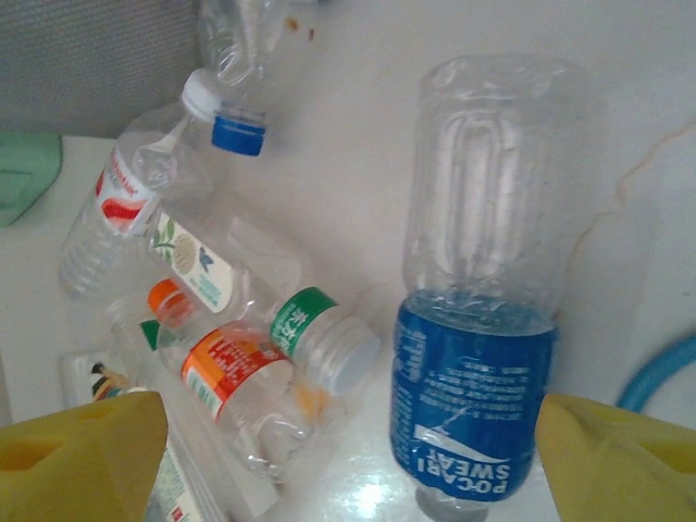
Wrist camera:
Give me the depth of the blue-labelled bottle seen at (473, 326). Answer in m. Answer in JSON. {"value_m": 0.151}
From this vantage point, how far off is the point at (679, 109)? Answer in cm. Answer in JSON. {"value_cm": 15.6}
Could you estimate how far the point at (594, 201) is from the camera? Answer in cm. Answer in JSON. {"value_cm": 17.4}
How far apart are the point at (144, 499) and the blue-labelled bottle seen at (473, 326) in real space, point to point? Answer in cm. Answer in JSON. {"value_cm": 11.1}
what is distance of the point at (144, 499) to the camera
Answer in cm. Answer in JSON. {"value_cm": 8.7}
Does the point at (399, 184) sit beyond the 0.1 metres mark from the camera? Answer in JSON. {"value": true}
